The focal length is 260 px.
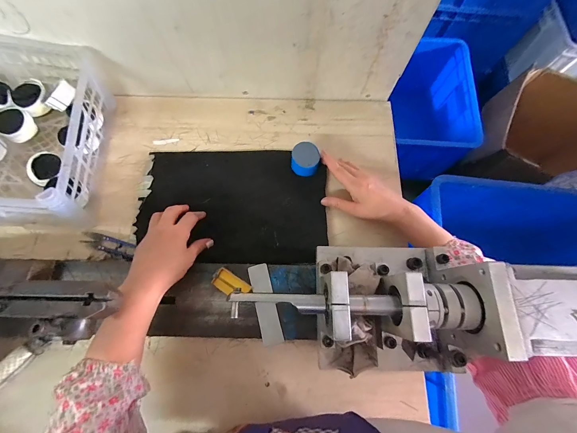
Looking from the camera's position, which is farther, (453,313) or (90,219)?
(90,219)

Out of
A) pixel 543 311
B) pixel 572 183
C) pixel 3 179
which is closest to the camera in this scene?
pixel 543 311

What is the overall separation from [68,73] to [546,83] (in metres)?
1.550

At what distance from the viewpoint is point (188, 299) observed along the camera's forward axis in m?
0.362

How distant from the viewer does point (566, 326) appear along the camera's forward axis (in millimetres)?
217

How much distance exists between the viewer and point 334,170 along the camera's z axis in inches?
16.46

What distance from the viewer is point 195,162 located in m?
0.470

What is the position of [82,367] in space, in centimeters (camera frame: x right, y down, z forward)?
(-20.8, 15.2, 25.8)

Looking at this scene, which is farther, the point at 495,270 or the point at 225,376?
the point at 225,376

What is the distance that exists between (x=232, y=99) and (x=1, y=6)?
1.087 ft

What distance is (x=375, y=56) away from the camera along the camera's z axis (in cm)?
42.8

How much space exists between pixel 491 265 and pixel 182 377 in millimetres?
409

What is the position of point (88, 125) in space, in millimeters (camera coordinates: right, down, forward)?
(-331, -151, 422)

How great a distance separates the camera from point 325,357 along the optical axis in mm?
307

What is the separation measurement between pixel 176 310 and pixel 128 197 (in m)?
0.221

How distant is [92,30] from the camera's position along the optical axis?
0.387 metres

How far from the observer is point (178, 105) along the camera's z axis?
518 millimetres

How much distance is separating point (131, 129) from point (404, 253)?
20.92 inches

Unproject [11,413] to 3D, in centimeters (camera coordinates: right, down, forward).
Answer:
(-38.8, 27.6, 35.8)

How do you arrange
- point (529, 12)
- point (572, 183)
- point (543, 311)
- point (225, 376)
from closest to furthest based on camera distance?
1. point (543, 311)
2. point (225, 376)
3. point (572, 183)
4. point (529, 12)

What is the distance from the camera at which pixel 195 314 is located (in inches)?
14.01

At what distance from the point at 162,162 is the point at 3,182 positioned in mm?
238

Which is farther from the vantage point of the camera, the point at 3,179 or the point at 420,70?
the point at 420,70
